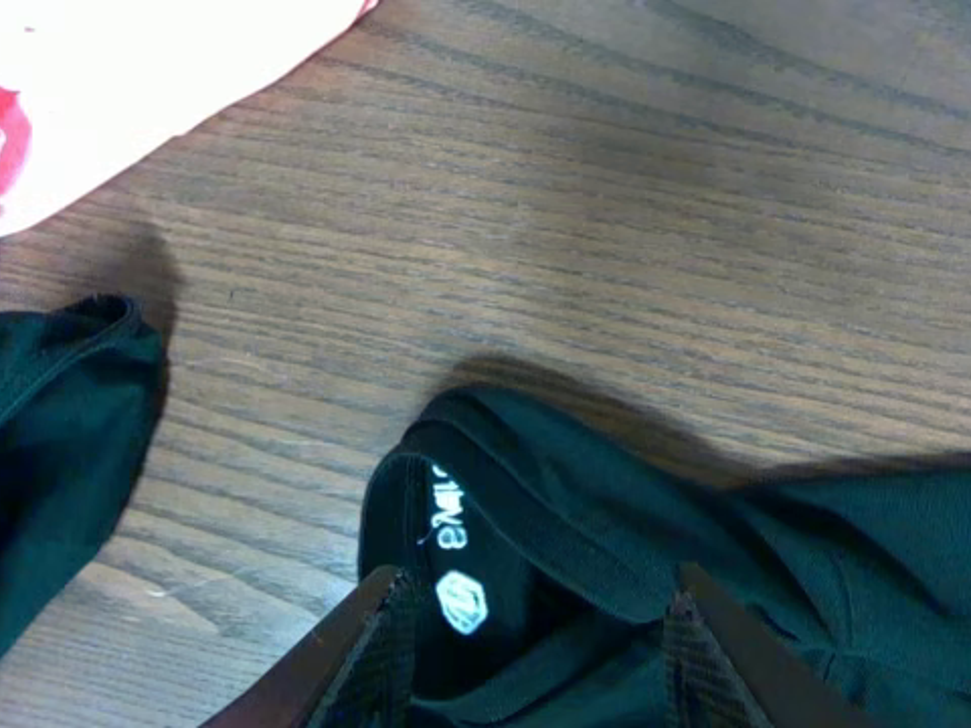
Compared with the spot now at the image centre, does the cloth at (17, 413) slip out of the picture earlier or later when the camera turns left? later
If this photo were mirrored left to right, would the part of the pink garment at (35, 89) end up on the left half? no
